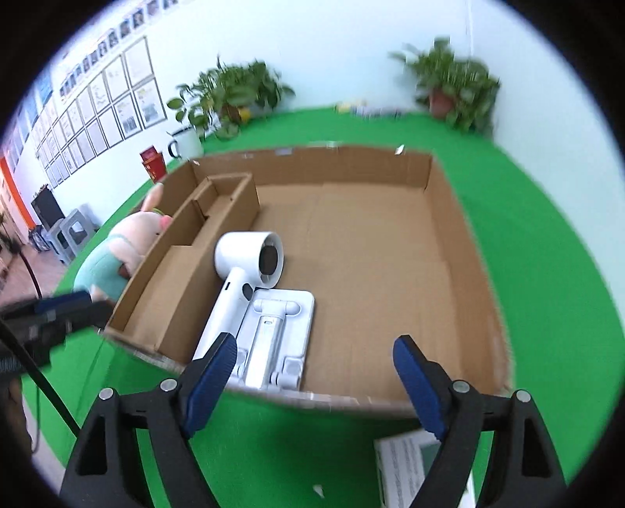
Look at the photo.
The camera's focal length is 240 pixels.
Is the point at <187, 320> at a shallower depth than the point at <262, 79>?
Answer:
Yep
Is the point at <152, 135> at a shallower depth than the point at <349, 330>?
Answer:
Nope
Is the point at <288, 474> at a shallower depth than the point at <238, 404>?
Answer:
Yep
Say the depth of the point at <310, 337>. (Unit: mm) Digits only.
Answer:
215
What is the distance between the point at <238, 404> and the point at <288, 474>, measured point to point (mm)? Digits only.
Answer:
77
